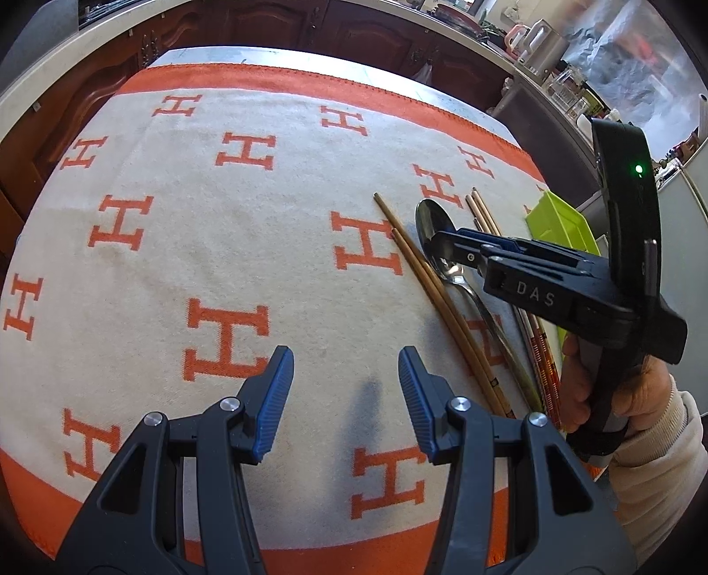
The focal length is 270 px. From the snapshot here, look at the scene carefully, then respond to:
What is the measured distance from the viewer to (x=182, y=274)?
0.137 metres

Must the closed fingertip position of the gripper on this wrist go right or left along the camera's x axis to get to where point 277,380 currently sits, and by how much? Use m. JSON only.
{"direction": "left", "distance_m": 0.026}

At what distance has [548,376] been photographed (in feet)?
0.586

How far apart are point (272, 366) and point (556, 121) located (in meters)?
0.988

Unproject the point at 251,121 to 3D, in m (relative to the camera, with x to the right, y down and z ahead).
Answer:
(-0.086, -0.142, 0.206)

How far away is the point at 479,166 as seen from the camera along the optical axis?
29.0 cm

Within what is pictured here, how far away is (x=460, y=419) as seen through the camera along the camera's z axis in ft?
0.230

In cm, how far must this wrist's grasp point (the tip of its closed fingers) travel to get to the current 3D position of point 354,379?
2.5

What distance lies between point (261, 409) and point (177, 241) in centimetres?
12.0

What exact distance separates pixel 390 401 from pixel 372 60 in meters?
0.986

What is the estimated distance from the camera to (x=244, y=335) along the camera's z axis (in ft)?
0.443

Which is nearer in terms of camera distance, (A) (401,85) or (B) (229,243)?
(B) (229,243)

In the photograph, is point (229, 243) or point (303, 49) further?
point (303, 49)

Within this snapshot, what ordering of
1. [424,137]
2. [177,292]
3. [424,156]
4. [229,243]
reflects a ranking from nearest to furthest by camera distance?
1. [177,292]
2. [229,243]
3. [424,156]
4. [424,137]

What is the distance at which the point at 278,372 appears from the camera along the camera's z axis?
99mm

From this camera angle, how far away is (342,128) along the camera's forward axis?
23.5 centimetres

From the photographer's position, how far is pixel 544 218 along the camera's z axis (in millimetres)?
246

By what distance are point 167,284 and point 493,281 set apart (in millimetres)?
174

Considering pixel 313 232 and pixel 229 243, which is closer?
pixel 229 243

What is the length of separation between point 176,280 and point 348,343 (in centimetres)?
10.6

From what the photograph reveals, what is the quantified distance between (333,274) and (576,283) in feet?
0.445

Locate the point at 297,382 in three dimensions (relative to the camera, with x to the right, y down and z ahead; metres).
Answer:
(-0.026, 0.055, 0.133)

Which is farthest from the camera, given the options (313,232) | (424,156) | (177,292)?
(424,156)

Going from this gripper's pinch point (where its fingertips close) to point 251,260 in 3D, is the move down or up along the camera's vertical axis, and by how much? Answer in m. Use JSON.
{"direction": "up", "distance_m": 0.045}

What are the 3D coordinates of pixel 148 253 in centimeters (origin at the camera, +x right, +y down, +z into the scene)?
(-12.1, -1.5, 13.4)

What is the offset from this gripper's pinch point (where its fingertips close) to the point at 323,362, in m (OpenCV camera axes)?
(-0.012, 0.011, 0.012)

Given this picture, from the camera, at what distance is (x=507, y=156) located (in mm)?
347
